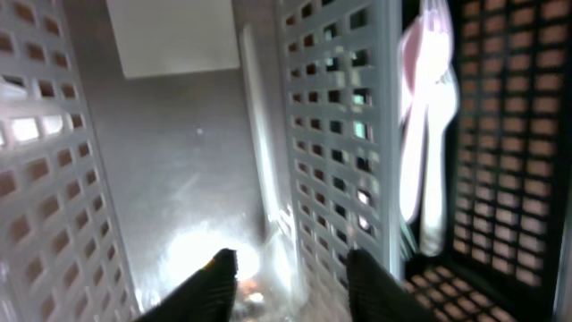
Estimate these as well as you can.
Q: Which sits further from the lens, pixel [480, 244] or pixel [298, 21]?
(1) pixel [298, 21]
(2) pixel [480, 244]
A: (2) pixel [480, 244]
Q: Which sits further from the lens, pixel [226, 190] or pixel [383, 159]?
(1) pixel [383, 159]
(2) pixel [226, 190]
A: (2) pixel [226, 190]
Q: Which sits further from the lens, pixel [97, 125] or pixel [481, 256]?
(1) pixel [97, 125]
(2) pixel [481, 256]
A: (2) pixel [481, 256]
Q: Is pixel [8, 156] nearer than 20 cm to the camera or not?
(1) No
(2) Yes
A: (2) Yes
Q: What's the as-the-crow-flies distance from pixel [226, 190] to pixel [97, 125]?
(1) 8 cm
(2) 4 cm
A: (1) 8 cm
